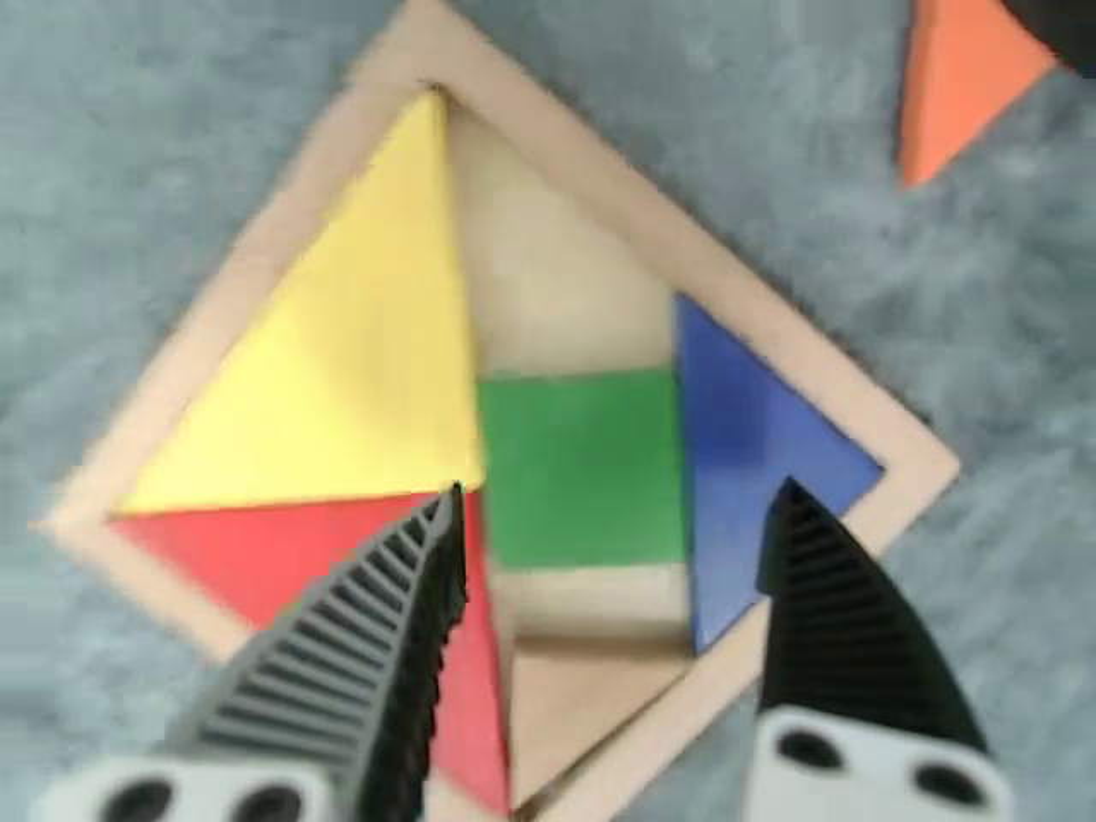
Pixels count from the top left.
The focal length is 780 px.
Query: For moving the red triangle near (252,557) to the yellow triangle near (345,394), state the direction in the image: up or down.
Result: up
Query: Looking at this image, is the green square placed to the right or the left of the yellow triangle near (345,394)?
Result: right
Query: Which side of the image would the red triangle near (252,557) move toward on its way to the green square, the left or the right?
Result: right
Query: Estimate the width of the green square: is it above 0.02m? Answer yes or no.
Result: yes
